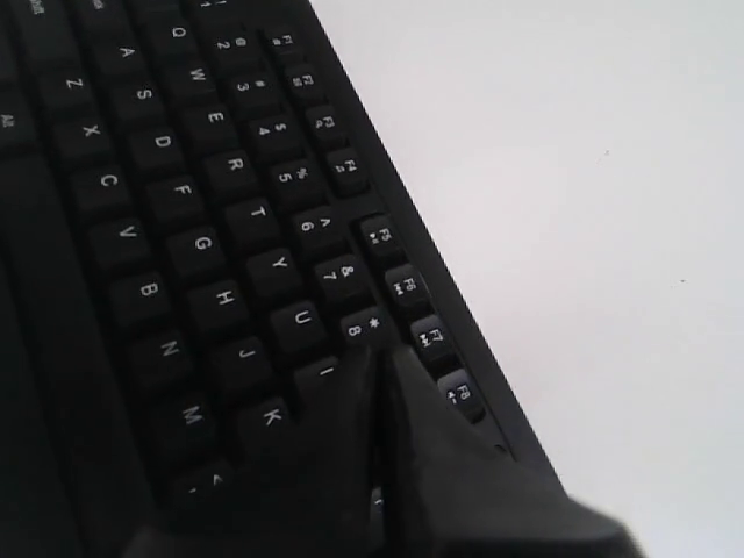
The lateral correction needed for the keyboard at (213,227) is to the left.
Only counting the approach direction, the keyboard is forward of the fingertip plane by 7.4 cm.
